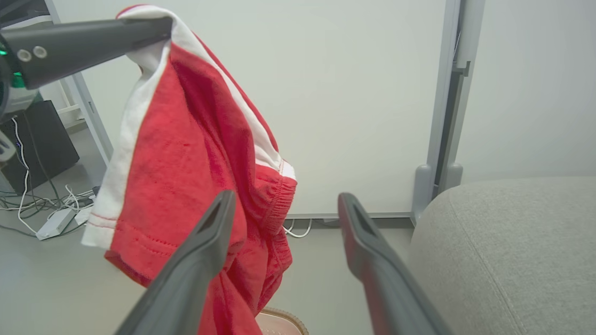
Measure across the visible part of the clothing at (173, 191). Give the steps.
Actual span ~ 11.0 cm
Edges: (100, 191), (293, 193)
Span in pixels = sqrt((293 - 100)**2 + (193 - 191)**2) = 193 px
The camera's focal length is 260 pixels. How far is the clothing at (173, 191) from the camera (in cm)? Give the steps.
Depth = focal length * actual span / span in pixels = 260 * 11.0 / 193 = 14.8 cm
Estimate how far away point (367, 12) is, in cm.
56.0
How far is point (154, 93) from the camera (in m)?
0.130
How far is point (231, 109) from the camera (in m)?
0.148
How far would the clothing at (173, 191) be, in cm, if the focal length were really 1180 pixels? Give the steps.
Depth = focal length * actual span / span in pixels = 1180 * 11.0 / 193 = 67.3 cm
